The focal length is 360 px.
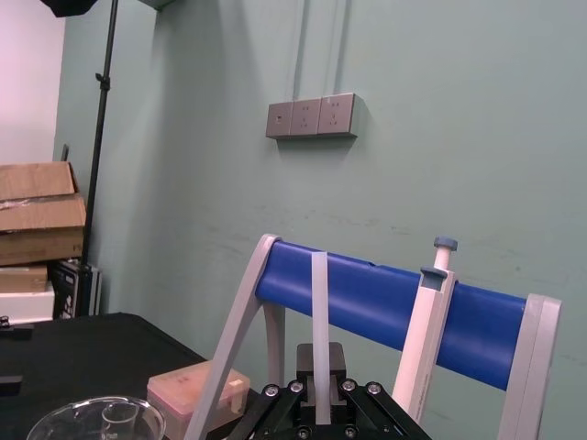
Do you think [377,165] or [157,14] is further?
[157,14]

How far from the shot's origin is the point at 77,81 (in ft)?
6.976

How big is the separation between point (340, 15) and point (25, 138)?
2.310m

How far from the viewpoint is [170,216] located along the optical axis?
4.341 ft

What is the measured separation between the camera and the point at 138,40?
158.3cm

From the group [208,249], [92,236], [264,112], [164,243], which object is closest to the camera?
[264,112]

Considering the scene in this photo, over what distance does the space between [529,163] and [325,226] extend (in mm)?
426

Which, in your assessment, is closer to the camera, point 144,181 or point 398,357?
point 398,357

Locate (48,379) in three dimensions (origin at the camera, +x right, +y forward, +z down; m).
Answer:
(-0.375, 0.538, 0.232)

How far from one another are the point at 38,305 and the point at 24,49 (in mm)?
1659

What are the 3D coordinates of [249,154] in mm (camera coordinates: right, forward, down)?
(-137, 1047, -207)

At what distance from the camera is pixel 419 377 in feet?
0.861

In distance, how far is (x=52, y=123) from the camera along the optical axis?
7.710 ft

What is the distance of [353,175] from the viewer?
2.657 ft

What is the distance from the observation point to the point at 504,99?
24.22 inches

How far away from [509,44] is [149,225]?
1290mm

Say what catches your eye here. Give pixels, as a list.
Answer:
- stirring rod [320, 303]

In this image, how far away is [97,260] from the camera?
176.4 cm
